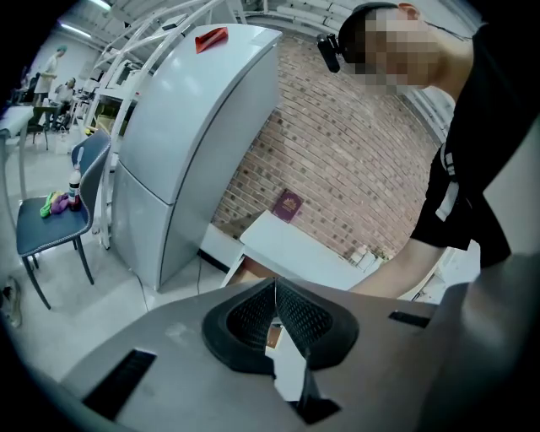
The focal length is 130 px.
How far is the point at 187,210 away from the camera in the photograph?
583mm

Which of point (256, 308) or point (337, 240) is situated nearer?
point (256, 308)

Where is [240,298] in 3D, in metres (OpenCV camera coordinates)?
(-0.018, 0.048, 0.064)

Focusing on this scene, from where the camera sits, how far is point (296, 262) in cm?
51.2

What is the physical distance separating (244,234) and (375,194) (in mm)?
1088

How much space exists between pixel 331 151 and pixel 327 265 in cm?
80.1

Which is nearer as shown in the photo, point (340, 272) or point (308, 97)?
point (340, 272)

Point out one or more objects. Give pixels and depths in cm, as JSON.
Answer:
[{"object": "grey fridge", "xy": [186, 143], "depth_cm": 35.8}]

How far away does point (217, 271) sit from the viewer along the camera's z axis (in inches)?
42.21

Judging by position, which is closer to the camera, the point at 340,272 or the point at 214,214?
the point at 340,272

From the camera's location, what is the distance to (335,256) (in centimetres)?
92.6

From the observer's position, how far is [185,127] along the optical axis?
0.34 m

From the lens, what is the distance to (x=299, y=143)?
2.842 ft

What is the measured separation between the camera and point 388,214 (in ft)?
3.00

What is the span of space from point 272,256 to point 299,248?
0.852 ft

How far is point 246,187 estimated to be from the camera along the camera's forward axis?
974mm

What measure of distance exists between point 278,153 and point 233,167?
0.35 metres

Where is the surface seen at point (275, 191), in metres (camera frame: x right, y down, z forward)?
(0.023, -0.179, 0.962)
